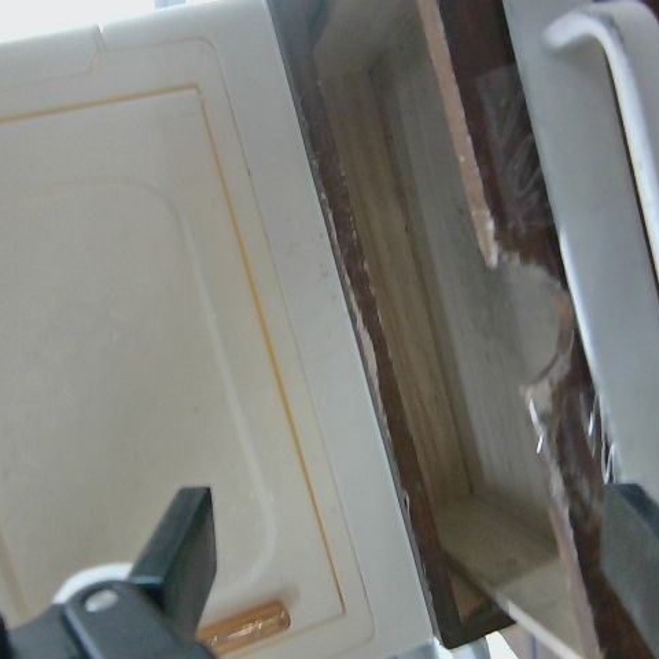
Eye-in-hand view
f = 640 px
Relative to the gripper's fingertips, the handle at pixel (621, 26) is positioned 2 inches right, 4 inches up and 0 inches forward.
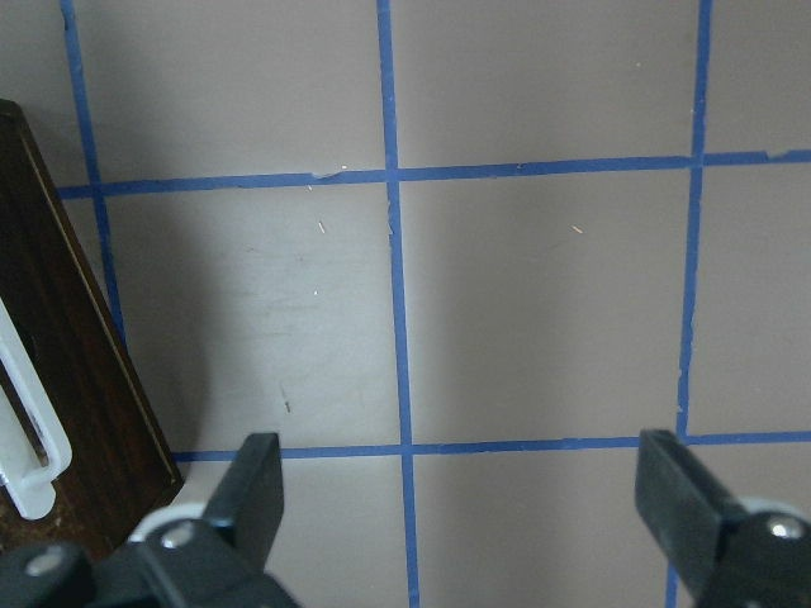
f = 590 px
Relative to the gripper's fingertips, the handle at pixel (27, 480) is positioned 9 inches left, 4 inches down and 6 inches forward.
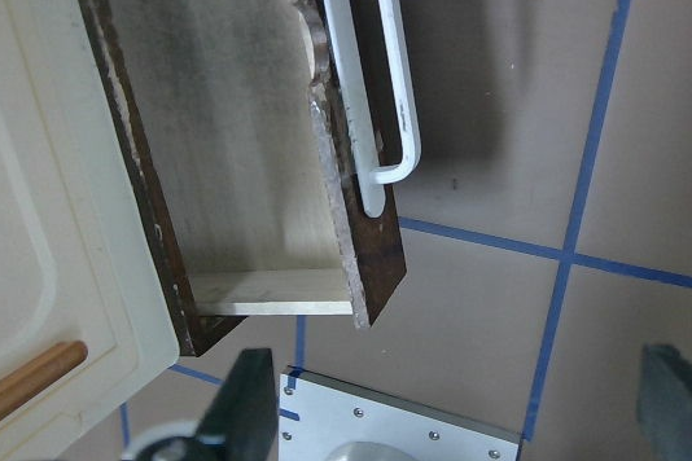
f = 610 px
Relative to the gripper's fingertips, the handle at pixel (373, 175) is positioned 1 inch left, 1 inch up and 7 inches forward.
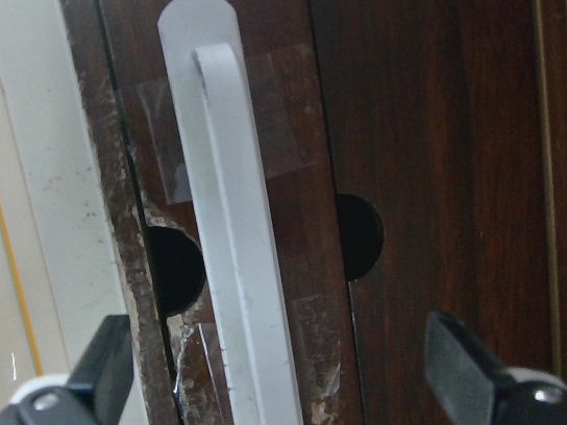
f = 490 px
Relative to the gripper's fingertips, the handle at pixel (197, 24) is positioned 1 inch left, 4 inches up and 2 inches forward.
